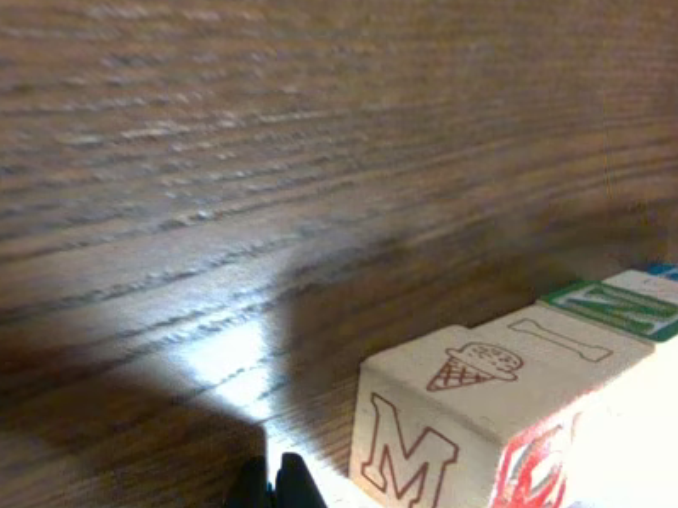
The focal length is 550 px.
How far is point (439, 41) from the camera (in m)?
0.089
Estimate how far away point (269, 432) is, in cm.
9.5
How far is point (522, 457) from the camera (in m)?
0.090
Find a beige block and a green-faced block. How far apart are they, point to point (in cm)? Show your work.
Beige block: at (468, 406), depth: about 9.1 cm
Green-faced block: at (622, 310), depth: about 13.9 cm
Difference across the image: about 5.8 cm
Depth difference = 13.9 - 9.1 = 4.8 cm
Straight-line distance = sqrt(difference across the image^2 + depth difference^2) = sqrt(5.8^2 + 4.8^2) = 7.5 cm
